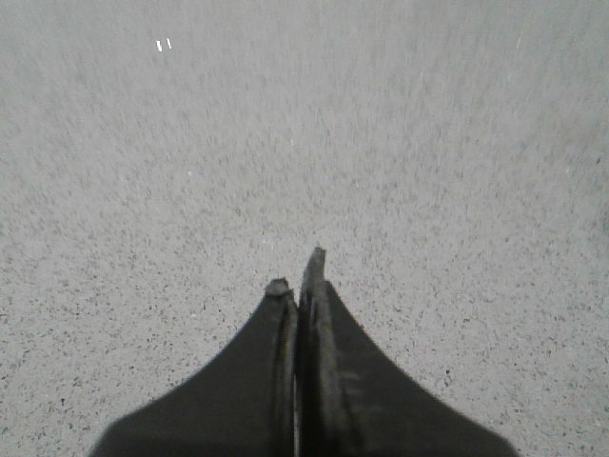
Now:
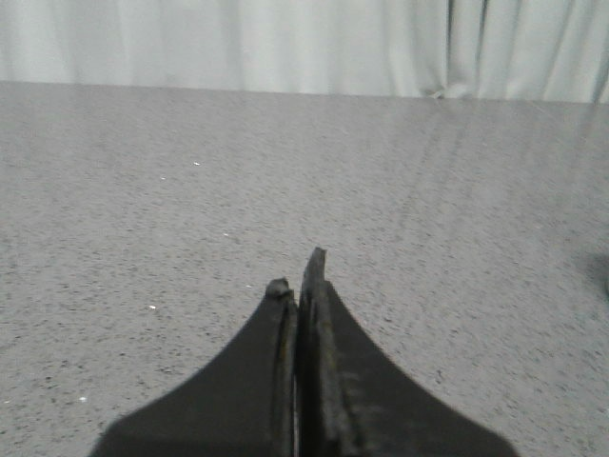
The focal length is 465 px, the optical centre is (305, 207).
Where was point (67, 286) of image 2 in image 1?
[67, 283]
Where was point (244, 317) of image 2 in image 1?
[248, 314]
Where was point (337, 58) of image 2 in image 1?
out of view
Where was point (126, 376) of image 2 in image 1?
[138, 393]
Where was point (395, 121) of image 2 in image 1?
[411, 18]
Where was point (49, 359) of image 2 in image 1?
[60, 377]
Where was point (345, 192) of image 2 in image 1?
[354, 135]
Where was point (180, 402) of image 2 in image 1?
on the gripper
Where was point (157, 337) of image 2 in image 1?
[164, 344]
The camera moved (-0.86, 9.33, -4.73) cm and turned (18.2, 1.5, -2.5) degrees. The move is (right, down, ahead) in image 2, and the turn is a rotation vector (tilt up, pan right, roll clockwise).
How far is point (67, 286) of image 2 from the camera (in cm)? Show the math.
Match in image 1: (67, 283)
Lens distortion: small
Without the rotation = (67, 283) rotated by (-18.2, -1.5, 2.5) degrees = (17, 439)
Shift in y = 439 - 286 = 153 px
Pixels from centre = 439 - 207 = 232 px
Depth = (focal length * move down - pixels from centre * move ahead) / shift = (465 * 9.33 - 232 * (-4.73)) / 153 = (4338.45 - (-1097.36)) / 153 = 5435.81 / 153 = 35.5 cm
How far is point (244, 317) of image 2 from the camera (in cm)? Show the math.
Match in image 1: (248, 314)
Lens distortion: small
Without the rotation = (248, 314) rotated by (-18.2, -1.5, 2.5) degrees = (218, 485)
Shift in y = 485 - 317 = 168 px
Pixels from centre = 485 - 207 = 278 px
Depth = (focal length * move down - pixels from centre * move ahead) / shift = (465 * 9.33 - 278 * (-4.73)) / 168 = (4338.45 - (-1314.94)) / 168 = 5653.39 / 168 = 33.7 cm
